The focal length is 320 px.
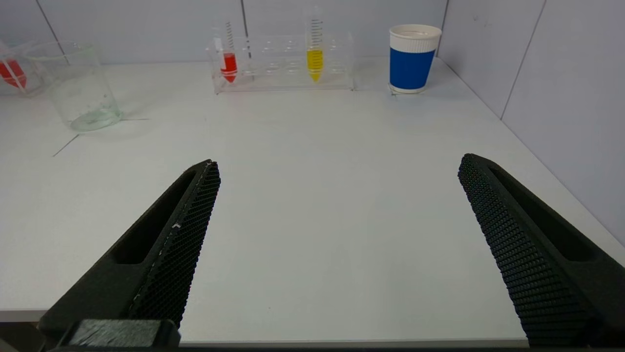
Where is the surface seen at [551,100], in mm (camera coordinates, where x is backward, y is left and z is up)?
(-349, -262, 88)

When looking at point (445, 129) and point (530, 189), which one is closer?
point (530, 189)

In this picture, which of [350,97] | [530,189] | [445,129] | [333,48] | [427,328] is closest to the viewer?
[427,328]

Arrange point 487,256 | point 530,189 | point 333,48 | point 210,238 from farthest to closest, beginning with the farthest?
point 333,48
point 530,189
point 210,238
point 487,256

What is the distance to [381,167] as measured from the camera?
36.3 centimetres

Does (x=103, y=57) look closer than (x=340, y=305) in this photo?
No

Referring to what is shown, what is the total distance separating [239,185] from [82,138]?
265mm

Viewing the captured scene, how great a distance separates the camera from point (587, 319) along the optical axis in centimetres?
6.5

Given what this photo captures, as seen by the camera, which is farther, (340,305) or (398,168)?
(398,168)

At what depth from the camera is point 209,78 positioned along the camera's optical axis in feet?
1.96

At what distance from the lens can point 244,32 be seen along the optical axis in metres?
0.65

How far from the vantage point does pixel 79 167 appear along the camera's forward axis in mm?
381

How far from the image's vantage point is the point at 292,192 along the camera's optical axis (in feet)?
1.09

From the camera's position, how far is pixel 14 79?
0.54 m

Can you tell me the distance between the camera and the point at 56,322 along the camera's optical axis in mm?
63

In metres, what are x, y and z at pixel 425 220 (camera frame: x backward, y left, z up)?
(-0.297, -0.103, -0.038)

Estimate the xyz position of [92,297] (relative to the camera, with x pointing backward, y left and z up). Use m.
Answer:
(-0.068, 0.048, -0.025)

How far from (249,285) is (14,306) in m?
0.18

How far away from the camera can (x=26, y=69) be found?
55.3 cm

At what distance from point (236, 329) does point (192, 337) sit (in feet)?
0.10

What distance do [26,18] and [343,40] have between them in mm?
634

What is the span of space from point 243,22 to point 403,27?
0.32 metres

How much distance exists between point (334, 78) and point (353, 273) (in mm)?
387
